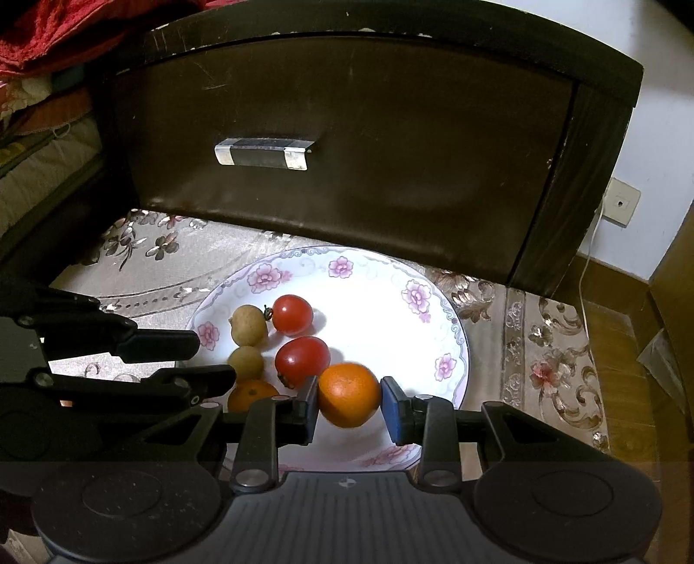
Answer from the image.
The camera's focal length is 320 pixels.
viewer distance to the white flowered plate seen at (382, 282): 24 centimeters
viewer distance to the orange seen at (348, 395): 12 centimeters
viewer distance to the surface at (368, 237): 28 centimeters
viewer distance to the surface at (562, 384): 20 centimeters
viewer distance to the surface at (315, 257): 25 centimeters
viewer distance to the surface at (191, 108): 23 centimeters
